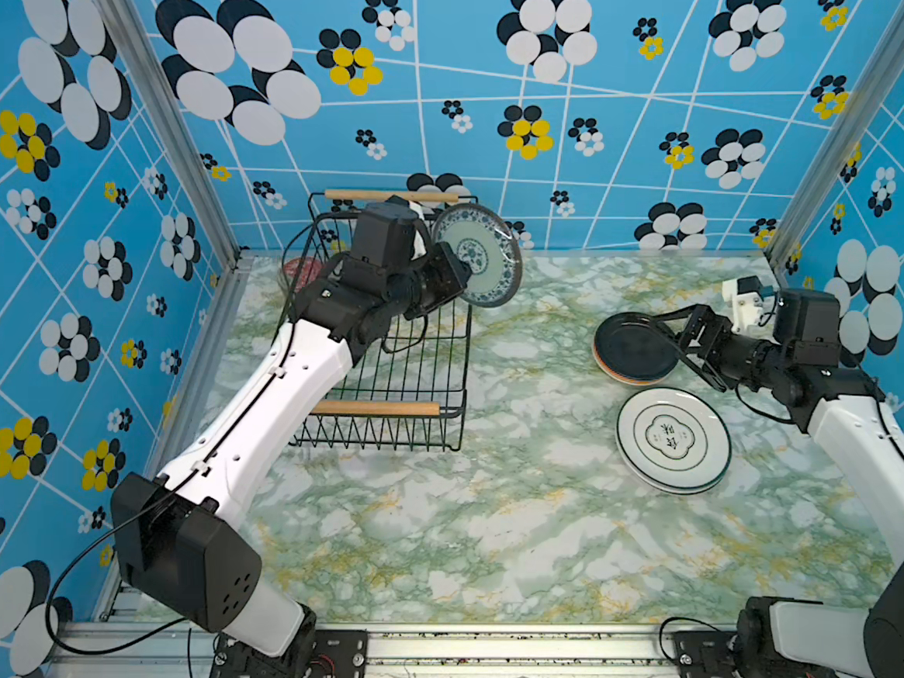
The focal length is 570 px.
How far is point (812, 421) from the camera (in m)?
0.590
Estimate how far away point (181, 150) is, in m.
1.033
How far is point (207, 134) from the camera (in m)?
1.050
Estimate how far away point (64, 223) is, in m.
0.767
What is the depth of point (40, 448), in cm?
73.4
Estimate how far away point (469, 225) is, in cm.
79.4
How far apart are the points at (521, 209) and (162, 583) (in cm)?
92.6
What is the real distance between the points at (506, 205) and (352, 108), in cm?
35.5
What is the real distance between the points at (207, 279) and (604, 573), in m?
0.935
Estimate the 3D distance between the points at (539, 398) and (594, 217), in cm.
42.7
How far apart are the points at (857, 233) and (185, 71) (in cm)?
119.2
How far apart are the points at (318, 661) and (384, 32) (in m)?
0.915
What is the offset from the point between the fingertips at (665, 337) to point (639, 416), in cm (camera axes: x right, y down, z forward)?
-0.2, 14.0, 12.1
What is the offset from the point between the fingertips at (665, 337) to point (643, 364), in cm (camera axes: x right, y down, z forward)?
2.4, 6.0, 18.2
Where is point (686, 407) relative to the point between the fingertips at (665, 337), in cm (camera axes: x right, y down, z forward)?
7.8, 12.5, 12.5
